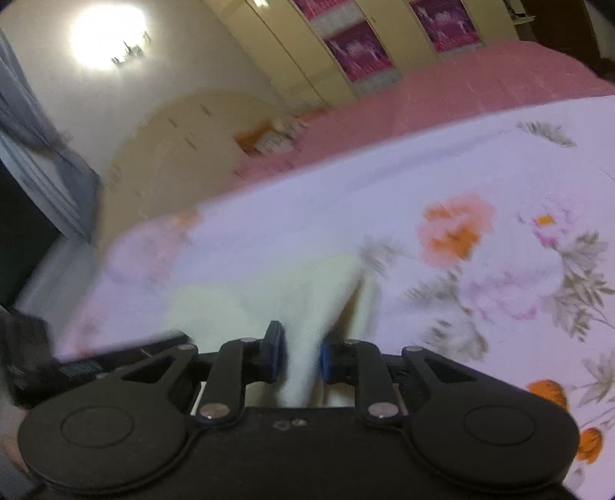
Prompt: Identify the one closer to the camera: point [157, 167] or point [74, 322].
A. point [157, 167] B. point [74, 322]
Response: B. point [74, 322]

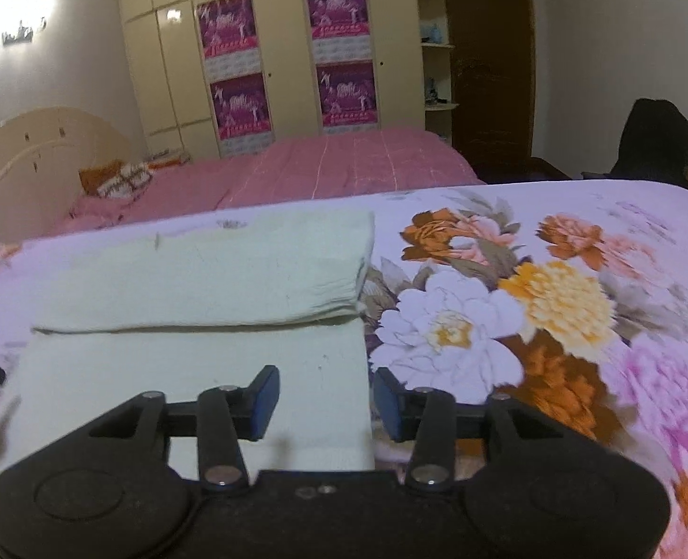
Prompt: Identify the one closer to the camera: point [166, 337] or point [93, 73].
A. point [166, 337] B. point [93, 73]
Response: A. point [166, 337]

